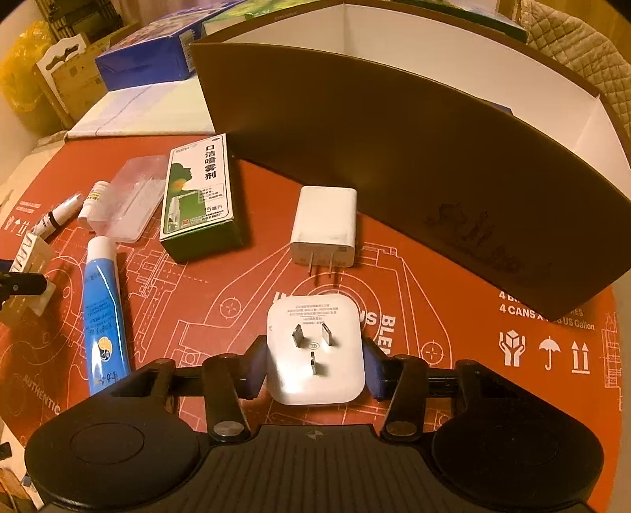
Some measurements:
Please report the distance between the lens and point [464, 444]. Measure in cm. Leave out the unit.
5

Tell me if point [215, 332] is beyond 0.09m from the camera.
Yes

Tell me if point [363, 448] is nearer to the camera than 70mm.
Yes

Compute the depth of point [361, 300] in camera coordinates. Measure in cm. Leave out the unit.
19

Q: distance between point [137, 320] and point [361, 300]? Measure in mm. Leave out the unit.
159

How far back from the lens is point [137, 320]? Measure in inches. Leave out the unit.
7

